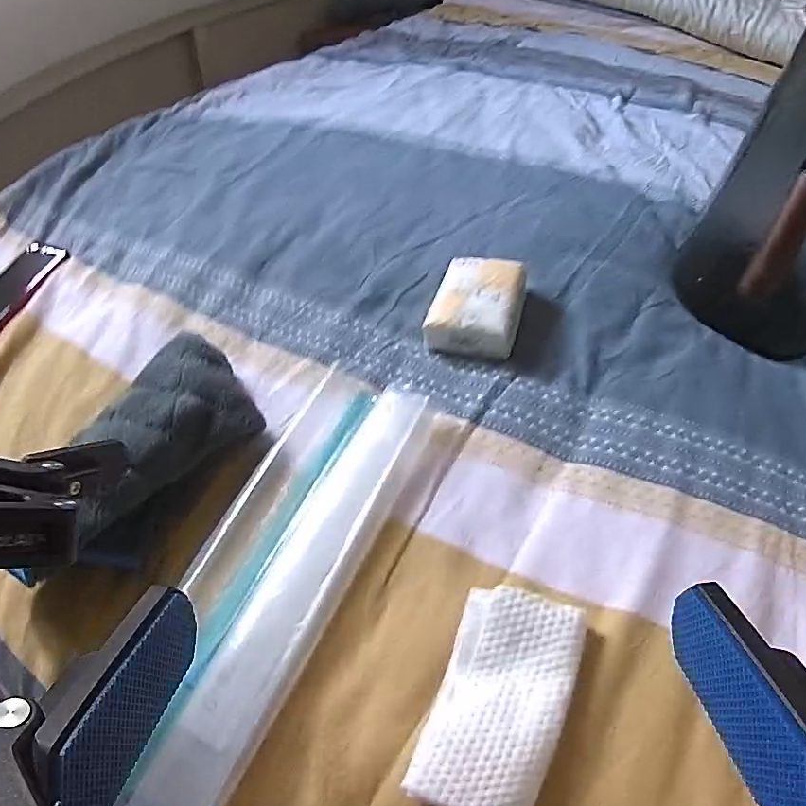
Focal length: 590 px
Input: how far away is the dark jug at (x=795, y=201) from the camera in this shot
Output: The image puts the dark jug at (x=795, y=201) at a depth of 29.0 cm.
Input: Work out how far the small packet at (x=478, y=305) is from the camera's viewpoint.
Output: The depth of the small packet at (x=478, y=305) is 38.7 cm.
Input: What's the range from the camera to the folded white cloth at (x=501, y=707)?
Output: The camera is separated from the folded white cloth at (x=501, y=707) by 23.4 cm.
